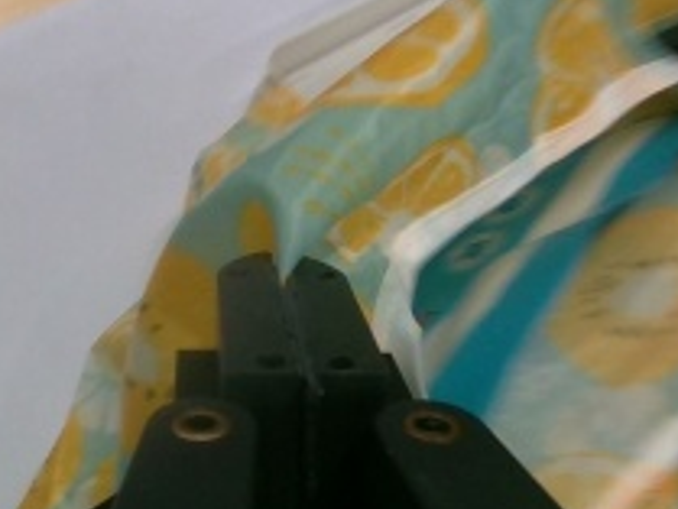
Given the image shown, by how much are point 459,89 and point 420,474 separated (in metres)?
0.121

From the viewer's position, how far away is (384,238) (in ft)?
0.493

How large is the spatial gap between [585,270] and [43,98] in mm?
334

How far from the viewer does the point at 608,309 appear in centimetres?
18.0

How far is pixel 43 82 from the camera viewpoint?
0.404 meters

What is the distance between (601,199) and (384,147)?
5.9 centimetres

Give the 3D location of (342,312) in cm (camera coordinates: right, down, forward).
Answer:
(0.0, 0.8, 9.7)

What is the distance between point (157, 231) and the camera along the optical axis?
39.4 centimetres

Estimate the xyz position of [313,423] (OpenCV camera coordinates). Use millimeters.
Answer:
(-3, 19, 81)

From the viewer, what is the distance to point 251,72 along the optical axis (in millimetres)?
468

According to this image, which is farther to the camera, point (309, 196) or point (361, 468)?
point (309, 196)

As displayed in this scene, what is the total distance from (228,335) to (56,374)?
0.285 metres

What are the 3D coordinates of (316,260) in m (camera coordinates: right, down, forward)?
(-0.005, 0.001, 0.133)

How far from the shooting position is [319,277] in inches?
4.66

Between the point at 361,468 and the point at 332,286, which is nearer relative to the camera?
the point at 361,468

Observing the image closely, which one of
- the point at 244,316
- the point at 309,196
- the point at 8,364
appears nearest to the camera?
the point at 244,316

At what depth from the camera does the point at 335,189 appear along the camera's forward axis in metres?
0.149

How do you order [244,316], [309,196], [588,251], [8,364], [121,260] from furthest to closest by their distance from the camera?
[121,260] > [8,364] > [588,251] > [309,196] > [244,316]

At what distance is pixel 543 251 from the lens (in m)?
0.179

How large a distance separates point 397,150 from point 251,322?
78 mm

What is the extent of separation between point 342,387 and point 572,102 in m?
0.121

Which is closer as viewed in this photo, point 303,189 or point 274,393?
point 274,393

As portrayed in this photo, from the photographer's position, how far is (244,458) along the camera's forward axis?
0.066m
